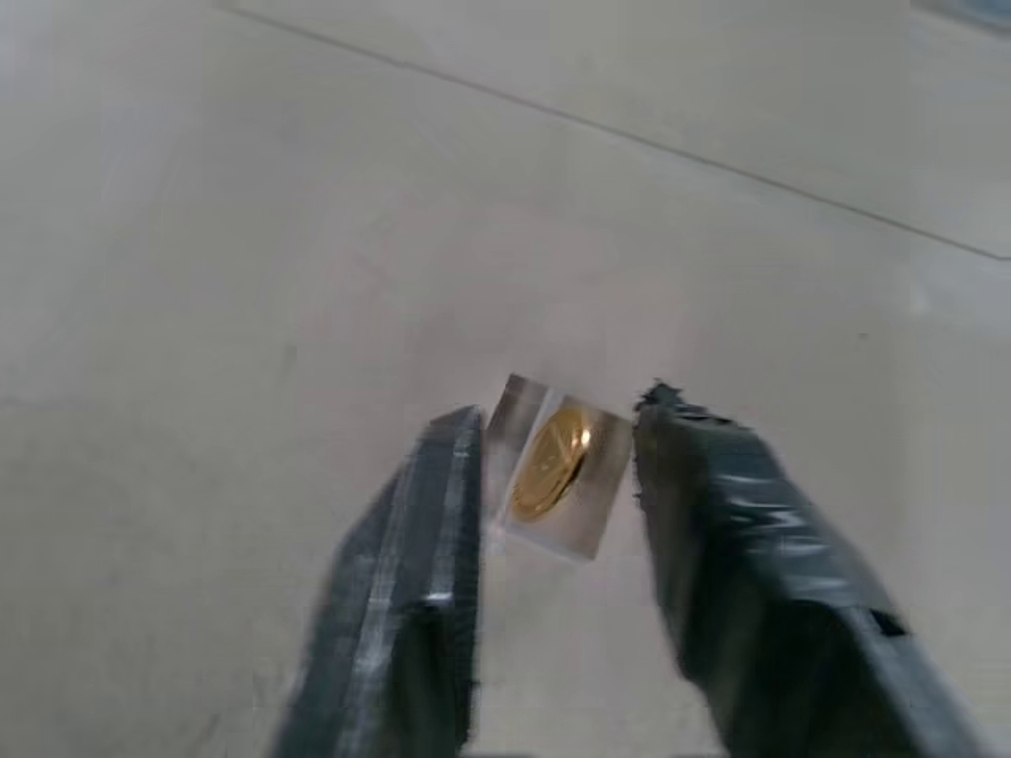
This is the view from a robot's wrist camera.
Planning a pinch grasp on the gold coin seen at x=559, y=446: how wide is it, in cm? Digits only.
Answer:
1.0
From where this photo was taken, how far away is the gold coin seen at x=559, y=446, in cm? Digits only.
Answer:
12.6
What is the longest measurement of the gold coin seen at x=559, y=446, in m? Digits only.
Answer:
0.026
